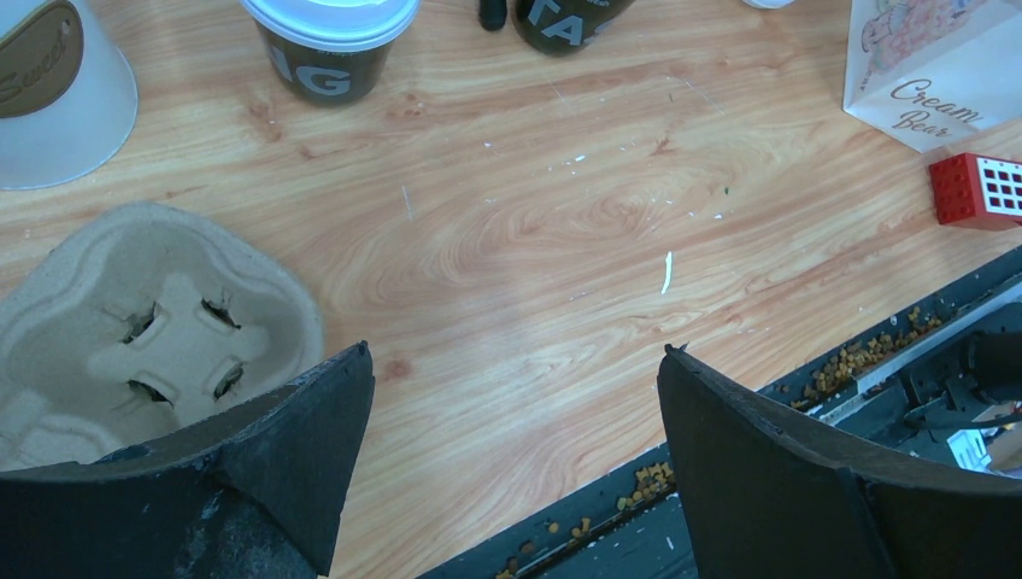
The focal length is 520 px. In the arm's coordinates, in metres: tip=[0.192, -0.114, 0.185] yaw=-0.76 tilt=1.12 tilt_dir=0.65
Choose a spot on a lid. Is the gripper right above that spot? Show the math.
Lid: at (332, 24)
Spot straight below the gripper: (420, 379)
Gap right in the image ≈ -0.063 m
Gap up in the image ≈ 0.151 m
Image right, in the arm's axes = (cos(yaw), sin(yaw)) = (cos(-0.76), sin(-0.76)) = (0.725, -0.689)
Image up, in the arm's axes = (-sin(yaw), cos(yaw)) = (0.689, 0.725)
Move = gap right × image right + gap up × image up = -0.063 × (0.725, -0.689) + 0.151 × (0.689, 0.725) = (0.058, 0.153) m
Target = tip + move = (0.192, -0.114) + (0.058, 0.153) = (0.250, 0.039) m
Length of the move = √(0.058² + 0.153²) = 0.164 m
Lined up (within 0.02 m)? 0.164 ≥ 0.02, so no
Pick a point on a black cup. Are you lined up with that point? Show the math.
Black cup: at (332, 77)
Spot straight below the gripper: (420, 379)
Gap right in the image ≈ -0.065 m
Gap up in the image ≈ 0.155 m
Image right, in the arm's axes = (cos(yaw), sin(yaw)) = (cos(-0.76), sin(-0.76)) = (0.725, -0.689)
Image up, in the arm's axes = (-sin(yaw), cos(yaw)) = (0.689, 0.725)
Move = gap right × image right + gap up × image up = -0.065 × (0.725, -0.689) + 0.155 × (0.689, 0.725) = (0.060, 0.157) m
Target = tip + move = (0.192, -0.114) + (0.060, 0.157) = (0.252, 0.043) m
Length of the move = √(0.060² + 0.157²) = 0.168 m
Lined up (within 0.02 m)? 0.168 ≥ 0.02, so no
